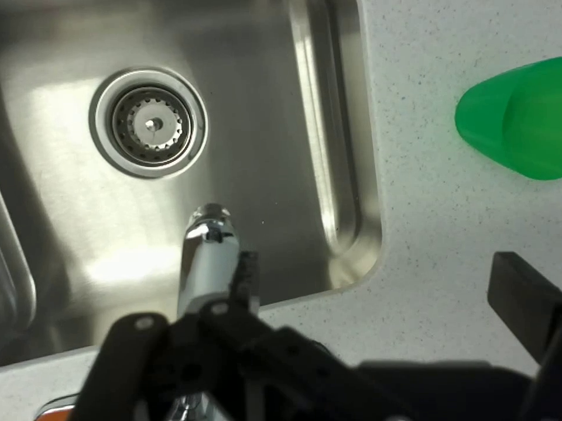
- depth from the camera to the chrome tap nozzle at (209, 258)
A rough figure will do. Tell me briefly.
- Somewhere near 7in.
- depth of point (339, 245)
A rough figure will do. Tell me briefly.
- Somewhere near 19in.
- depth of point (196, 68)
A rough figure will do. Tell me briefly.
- Somewhere near 18in.
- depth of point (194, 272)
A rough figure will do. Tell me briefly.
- Somewhere near 7in.
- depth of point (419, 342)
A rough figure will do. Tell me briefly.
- Somewhere near 16in.
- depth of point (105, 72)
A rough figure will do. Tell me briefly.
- Somewhere near 18in.
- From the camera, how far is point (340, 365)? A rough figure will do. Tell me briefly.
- Looks like 3in.
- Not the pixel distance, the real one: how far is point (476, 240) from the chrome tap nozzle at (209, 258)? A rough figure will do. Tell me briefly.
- About 11in.
